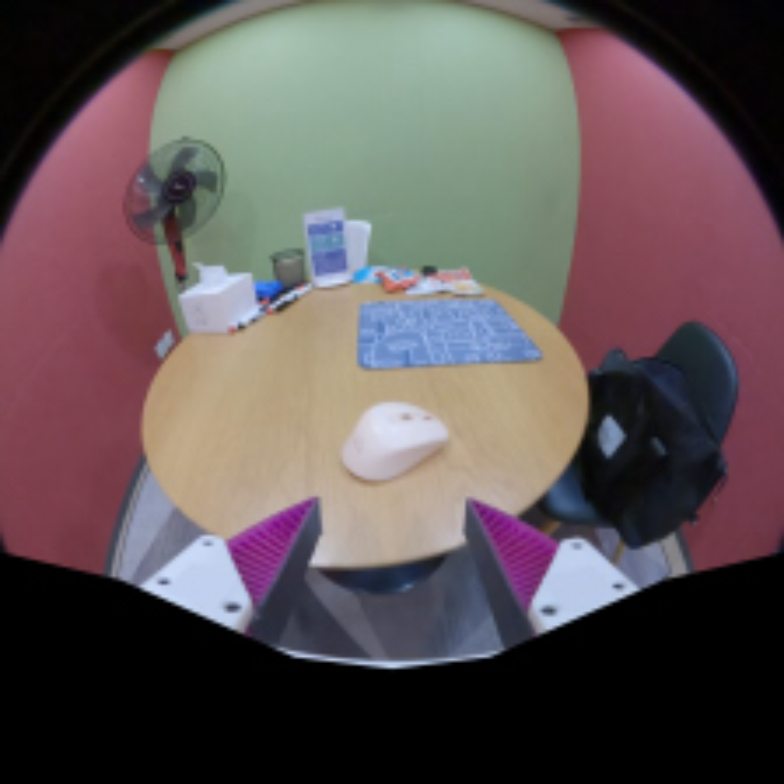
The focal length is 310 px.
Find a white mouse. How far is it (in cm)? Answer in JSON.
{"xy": [386, 439], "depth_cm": 28.5}
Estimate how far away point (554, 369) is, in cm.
43.9
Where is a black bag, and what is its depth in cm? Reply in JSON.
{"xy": [649, 460], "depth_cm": 38.7}
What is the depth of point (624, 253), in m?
1.05
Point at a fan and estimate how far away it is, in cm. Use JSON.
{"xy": [176, 190], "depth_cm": 67.5}
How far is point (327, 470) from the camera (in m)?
0.30
